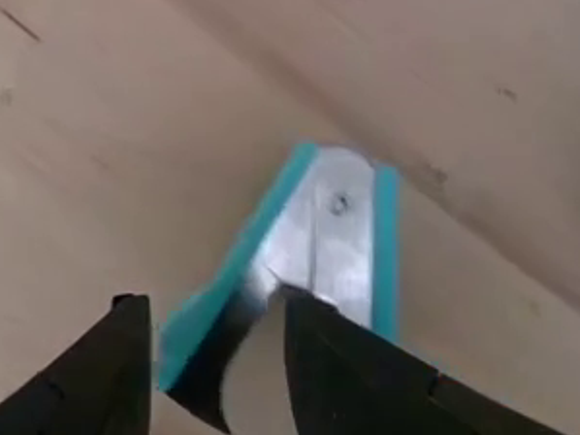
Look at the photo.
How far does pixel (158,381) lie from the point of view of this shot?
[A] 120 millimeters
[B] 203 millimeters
A

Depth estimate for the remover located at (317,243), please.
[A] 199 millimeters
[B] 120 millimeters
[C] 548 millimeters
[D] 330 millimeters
B

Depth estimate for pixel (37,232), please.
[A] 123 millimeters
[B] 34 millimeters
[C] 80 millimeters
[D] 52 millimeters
A

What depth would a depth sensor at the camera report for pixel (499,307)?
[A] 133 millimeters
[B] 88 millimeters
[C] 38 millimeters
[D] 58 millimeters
A

